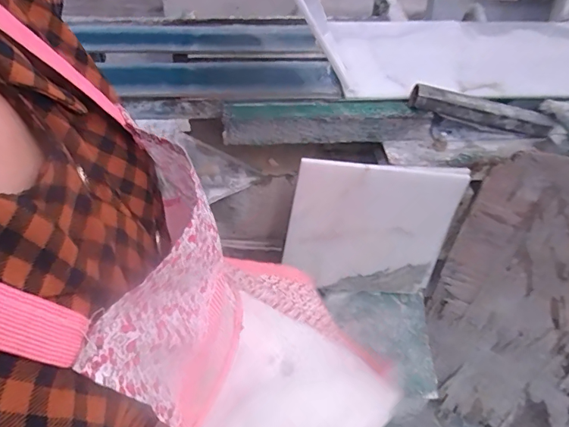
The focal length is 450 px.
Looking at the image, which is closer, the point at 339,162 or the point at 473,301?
the point at 339,162

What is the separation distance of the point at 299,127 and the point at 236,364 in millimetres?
488

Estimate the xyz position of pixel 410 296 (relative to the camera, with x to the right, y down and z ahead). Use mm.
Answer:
(274, 180, 971)

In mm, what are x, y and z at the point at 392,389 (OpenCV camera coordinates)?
(138, 225, 572)

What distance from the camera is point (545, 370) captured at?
0.94 meters

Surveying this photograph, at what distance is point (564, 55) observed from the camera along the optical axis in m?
0.94

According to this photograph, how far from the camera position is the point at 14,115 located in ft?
0.65

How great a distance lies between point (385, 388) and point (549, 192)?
0.46m

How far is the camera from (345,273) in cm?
91.9

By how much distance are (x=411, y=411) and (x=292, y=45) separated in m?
0.89

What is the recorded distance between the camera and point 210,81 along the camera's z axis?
85.5 centimetres

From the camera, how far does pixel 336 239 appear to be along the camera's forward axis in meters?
0.87

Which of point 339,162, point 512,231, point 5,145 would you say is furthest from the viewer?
point 512,231

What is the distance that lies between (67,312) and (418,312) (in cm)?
88.9

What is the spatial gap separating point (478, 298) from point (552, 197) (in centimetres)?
28.8

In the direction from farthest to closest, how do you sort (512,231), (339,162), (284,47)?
(284,47)
(512,231)
(339,162)

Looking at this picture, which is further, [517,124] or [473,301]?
[473,301]

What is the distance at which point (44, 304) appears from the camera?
0.17 m

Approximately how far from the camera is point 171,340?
22.8 cm

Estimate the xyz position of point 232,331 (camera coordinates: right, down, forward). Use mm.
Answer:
(-46, 105, 399)

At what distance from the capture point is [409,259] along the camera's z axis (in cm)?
90.7

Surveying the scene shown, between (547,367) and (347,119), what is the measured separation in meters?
0.68

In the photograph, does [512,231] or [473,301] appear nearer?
[512,231]
